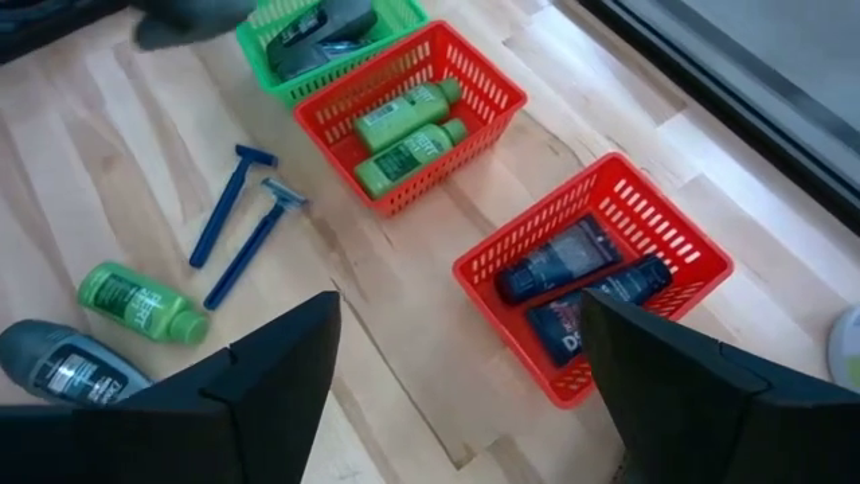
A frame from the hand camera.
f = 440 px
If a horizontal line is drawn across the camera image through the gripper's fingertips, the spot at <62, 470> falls below it.
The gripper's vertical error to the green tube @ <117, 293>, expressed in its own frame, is 95 mm down.
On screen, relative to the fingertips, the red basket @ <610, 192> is higher.
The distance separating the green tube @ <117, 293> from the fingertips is 322 mm.
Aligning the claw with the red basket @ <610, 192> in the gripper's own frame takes 130 mm right and 28 mm down.
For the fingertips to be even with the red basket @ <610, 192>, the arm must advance 232 mm.
